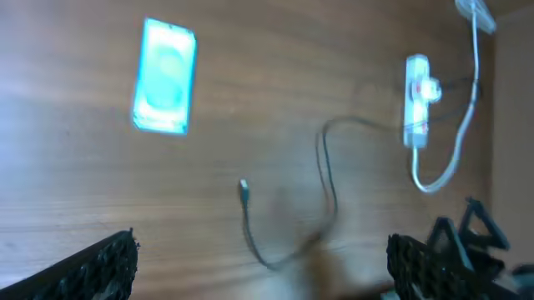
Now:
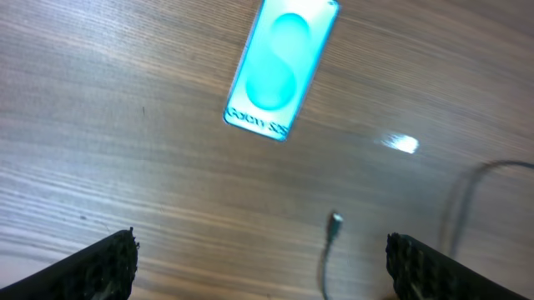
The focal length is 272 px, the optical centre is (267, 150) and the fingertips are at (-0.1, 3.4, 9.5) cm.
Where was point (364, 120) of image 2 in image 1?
[238, 107]
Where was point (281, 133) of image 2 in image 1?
[181, 127]
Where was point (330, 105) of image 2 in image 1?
[211, 101]
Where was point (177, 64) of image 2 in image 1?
[86, 89]
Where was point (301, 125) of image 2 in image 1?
[195, 119]
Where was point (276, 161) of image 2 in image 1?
[185, 149]
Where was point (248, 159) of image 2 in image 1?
[162, 152]
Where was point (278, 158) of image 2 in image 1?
[186, 147]
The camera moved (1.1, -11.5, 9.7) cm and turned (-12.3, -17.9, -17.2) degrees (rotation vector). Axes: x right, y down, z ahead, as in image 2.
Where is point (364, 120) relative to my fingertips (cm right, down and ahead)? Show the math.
In image 1: (238, 107)
Lens distortion: small
Without the rotation = (238, 107) rotated by (12.3, 17.9, 17.2) degrees = (349, 49)
Disparity in y = 49 - 120 = -71 px
Pixels from centre = 49 - 150 = -101 px
Depth = (focal length × move down - pixels from centre × move ahead) / disparity = (272 × (-11.5) - (-101) × 9.7) / (-71) = (-3128 - (-979.7)) / (-71) = -2148.3 / (-71) = 30.3 cm
Right of the camera = (x - centre x) × depth / focal length = (364 - 267) × 30.3 / 272 = 10.8 cm
Down from the camera = (y - centre y) × depth / focal length = (120 - 150) × 30.3 / 272 = -3.3 cm
Offset = (right, down, depth) - fingertips = (10.8, -3.3, 30.3) - (-0.1, 3.4, 9.5) = (10.9, -6.7, 20.8) cm
Between the fingers? no
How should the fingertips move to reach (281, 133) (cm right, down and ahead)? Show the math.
In image 1: (181, 127)
Lens distortion: small
Without the rotation = (181, 127) rotated by (12.3, 17.9, 17.2) degrees = (285, 57)
Disparity in y = 57 - 133 = -76 px
Pixels from centre = 57 - 150 = -93 px
Depth = (focal length × move down - pixels from centre × move ahead) / disparity = (272 × (-11.5) - (-93) × 9.7) / (-76) = (-3128 - (-902.1)) / (-76) = -2225.9 / (-76) = 29.3 cm
Right of the camera = (x - centre x) × depth / focal length = (281 - 267) × 29.3 / 272 = 1.5 cm
Down from the camera = (y - centre y) × depth / focal length = (133 - 150) × 29.3 / 272 = -1.8 cm
Offset = (right, down, depth) - fingertips = (1.5, -1.8, 29.3) - (-0.1, 3.4, 9.5) = (1.6, -5.2, 19.8) cm
Between the fingers? no
